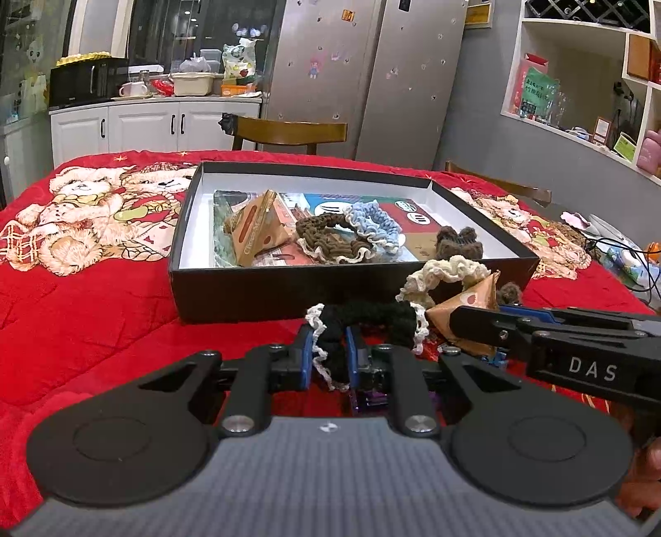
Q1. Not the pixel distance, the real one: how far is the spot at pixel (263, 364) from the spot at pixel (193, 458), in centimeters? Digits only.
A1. 4.3

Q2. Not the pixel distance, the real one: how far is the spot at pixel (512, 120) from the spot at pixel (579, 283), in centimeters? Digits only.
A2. 114.1

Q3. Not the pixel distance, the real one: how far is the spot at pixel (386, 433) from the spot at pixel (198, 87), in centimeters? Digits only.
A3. 186.9

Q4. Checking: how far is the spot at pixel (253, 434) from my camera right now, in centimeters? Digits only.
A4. 5.6

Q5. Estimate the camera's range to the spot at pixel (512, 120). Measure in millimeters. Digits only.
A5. 1122

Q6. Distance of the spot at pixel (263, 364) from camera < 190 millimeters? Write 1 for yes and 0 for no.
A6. 1

